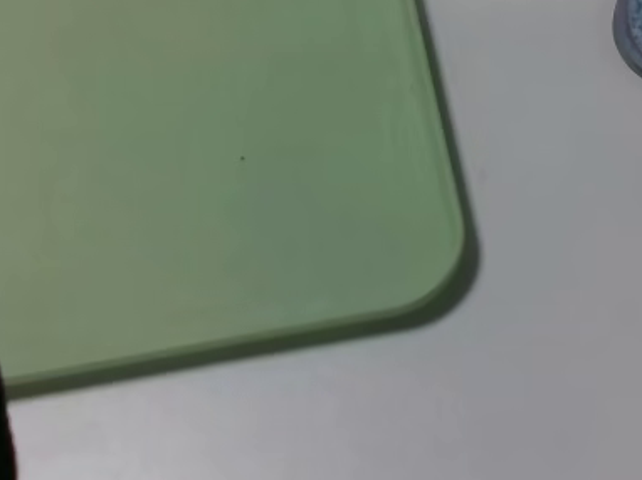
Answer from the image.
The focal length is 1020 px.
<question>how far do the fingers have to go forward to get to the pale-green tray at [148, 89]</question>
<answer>Looks like 33.0 centimeters.</answer>
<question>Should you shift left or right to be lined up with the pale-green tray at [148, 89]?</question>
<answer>Hmm, left.</answer>
